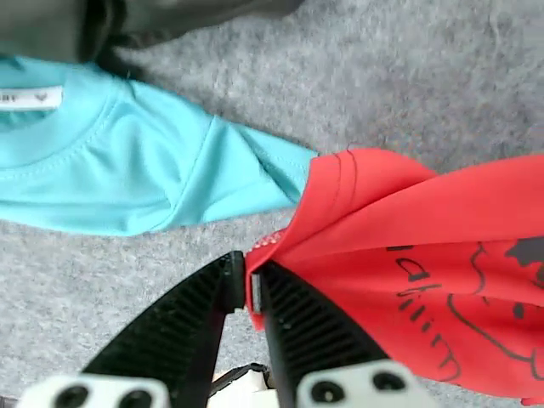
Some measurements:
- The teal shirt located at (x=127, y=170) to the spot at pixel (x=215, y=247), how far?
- 7.2 centimeters.
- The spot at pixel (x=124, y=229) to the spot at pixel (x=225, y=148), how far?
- 7.2 centimeters.
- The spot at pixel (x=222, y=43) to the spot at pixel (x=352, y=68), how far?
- 6.6 centimeters.
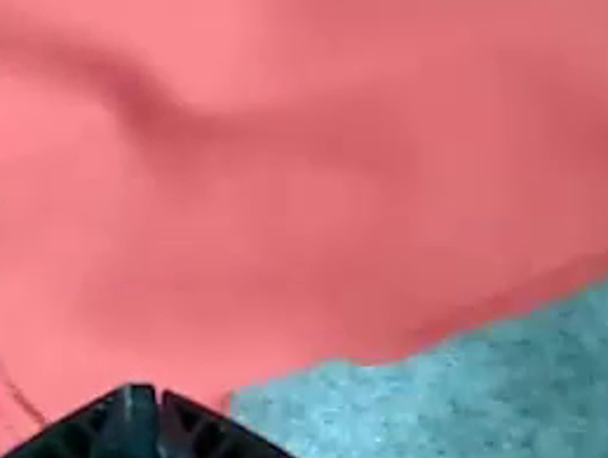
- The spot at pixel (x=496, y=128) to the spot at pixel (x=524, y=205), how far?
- 1.7 centimeters.
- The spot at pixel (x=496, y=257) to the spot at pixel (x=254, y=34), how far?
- 6.4 centimeters.
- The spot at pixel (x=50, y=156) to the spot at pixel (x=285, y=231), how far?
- 4.6 centimeters.
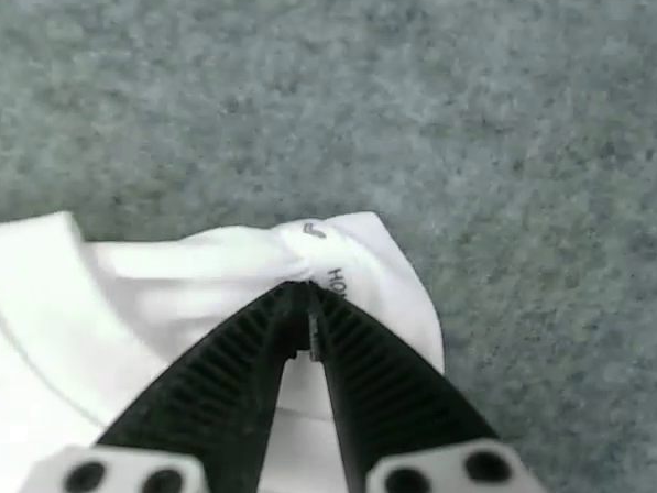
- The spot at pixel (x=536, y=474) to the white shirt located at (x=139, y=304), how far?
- 11.4 centimeters.
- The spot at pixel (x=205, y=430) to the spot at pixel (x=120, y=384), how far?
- 3.8 centimeters.
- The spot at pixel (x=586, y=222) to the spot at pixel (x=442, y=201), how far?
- 3.8 centimeters.
